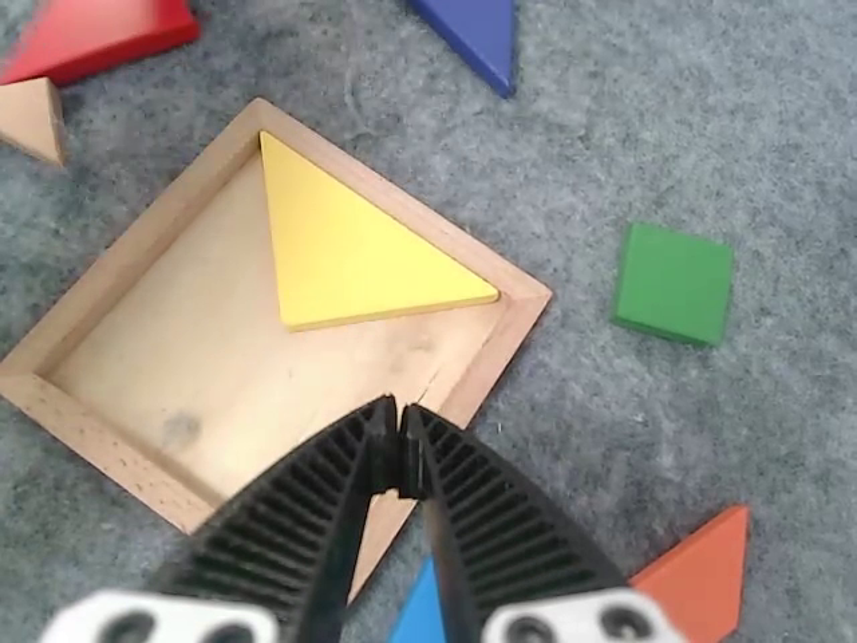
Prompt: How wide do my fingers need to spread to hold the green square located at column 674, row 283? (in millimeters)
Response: 38 mm

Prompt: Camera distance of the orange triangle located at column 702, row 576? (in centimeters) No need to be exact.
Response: 18 cm

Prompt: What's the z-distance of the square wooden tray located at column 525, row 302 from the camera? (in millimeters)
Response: 195 mm

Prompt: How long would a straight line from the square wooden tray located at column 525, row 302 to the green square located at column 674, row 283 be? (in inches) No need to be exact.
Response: 2 in

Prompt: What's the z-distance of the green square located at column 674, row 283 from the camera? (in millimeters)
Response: 202 mm

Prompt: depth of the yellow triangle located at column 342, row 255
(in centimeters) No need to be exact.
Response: 19 cm

